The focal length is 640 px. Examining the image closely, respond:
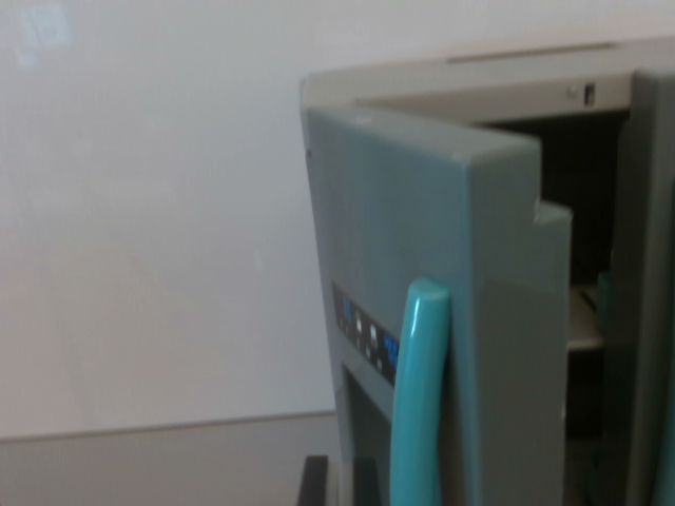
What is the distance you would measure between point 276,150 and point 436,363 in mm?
373

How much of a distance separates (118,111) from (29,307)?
22.1 cm

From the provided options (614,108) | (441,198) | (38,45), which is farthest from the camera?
(38,45)

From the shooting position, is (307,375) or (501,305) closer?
(501,305)

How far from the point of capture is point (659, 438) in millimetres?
384

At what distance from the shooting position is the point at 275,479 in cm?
67.9

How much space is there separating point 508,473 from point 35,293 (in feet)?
1.72

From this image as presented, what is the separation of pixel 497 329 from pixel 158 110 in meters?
0.43

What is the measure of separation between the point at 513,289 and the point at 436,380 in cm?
4.7

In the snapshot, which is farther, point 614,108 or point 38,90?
point 38,90

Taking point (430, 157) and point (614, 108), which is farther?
point (614, 108)

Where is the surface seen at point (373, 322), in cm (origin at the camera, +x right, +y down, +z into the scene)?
(1.6, 3.1, 32.1)

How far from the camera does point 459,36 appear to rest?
54.3cm

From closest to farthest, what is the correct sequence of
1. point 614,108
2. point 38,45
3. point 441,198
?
point 441,198
point 614,108
point 38,45

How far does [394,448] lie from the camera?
0.865ft

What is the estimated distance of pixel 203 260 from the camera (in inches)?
24.31

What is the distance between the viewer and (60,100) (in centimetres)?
56.7

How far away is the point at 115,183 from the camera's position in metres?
0.59

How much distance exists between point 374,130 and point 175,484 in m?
0.53

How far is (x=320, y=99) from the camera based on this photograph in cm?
37.1

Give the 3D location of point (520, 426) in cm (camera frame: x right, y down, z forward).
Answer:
(7.0, 6.5, 25.4)

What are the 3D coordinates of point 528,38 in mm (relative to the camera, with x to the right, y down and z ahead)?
(156, -185, 543)

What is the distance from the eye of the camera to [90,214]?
1.979ft
